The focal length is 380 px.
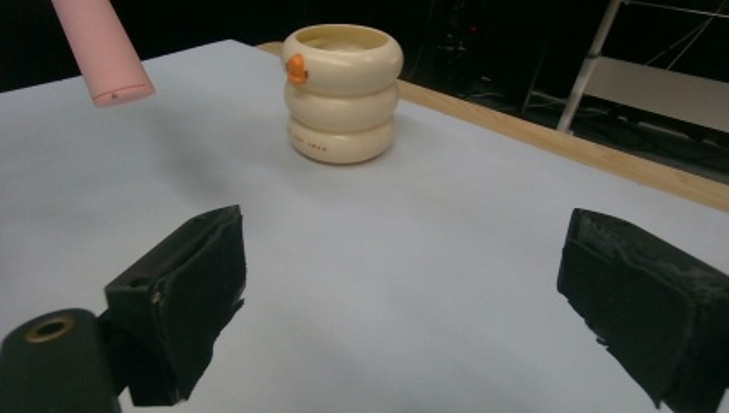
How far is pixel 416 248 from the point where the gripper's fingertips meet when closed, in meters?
0.154

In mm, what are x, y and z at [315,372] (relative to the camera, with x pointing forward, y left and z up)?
(191, 25, -85)

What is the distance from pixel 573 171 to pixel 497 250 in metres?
0.147

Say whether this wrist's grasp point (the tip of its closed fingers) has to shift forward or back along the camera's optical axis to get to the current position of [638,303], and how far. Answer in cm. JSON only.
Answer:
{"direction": "back", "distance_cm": 4.4}

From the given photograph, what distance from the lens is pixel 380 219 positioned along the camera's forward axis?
0.284 metres

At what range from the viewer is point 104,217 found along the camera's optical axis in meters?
0.273

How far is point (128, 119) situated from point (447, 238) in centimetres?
34.8

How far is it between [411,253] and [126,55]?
212mm

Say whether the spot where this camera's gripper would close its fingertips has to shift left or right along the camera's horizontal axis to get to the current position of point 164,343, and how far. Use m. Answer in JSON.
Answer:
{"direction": "left", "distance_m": 0.042}

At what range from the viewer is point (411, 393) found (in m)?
0.185

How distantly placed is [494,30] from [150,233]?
1890 millimetres

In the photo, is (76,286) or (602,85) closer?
(76,286)

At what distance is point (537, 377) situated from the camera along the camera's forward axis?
0.637 feet

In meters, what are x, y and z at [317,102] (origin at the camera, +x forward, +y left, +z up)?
(0.300, 0.037, 0.083)

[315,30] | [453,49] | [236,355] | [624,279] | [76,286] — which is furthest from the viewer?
[453,49]

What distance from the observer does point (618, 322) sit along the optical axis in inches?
2.91

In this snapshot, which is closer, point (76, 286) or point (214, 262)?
point (214, 262)

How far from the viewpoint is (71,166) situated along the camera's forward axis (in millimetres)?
321

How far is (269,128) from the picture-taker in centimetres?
38.6

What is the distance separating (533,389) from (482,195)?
0.162m

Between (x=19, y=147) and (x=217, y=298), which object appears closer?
(x=217, y=298)

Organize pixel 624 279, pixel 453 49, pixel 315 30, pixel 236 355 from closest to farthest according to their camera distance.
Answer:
pixel 624 279
pixel 236 355
pixel 315 30
pixel 453 49

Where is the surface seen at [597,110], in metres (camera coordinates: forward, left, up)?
(1.836, -1.155, 0.470)

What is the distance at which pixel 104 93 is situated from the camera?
0.204 metres

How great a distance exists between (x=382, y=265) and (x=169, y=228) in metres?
0.155

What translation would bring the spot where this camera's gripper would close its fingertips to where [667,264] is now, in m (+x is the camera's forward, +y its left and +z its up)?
(-0.047, -0.045, -0.004)

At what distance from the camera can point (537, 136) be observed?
44.1cm
